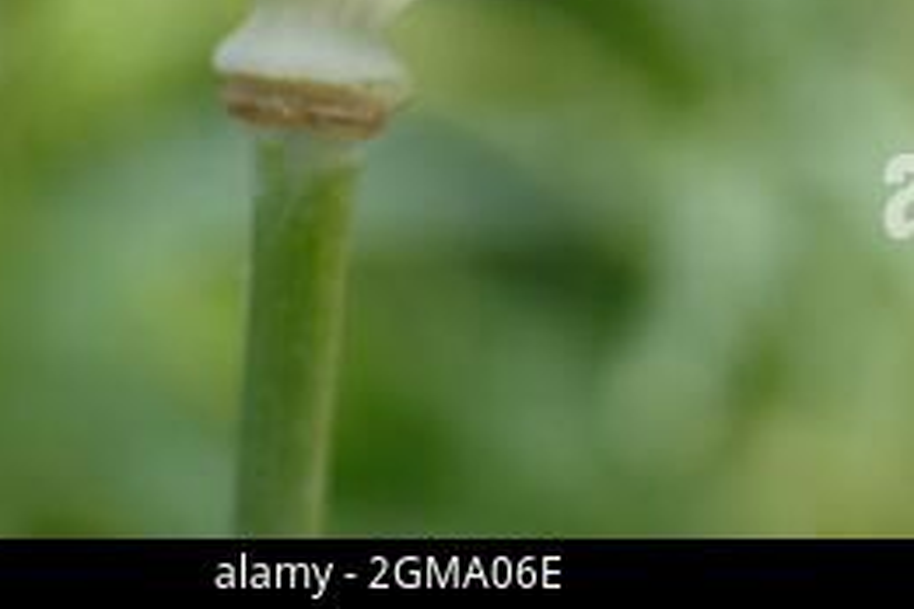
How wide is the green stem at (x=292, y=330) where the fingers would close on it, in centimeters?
0.5 cm
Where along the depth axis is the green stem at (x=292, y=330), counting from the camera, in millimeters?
323 mm
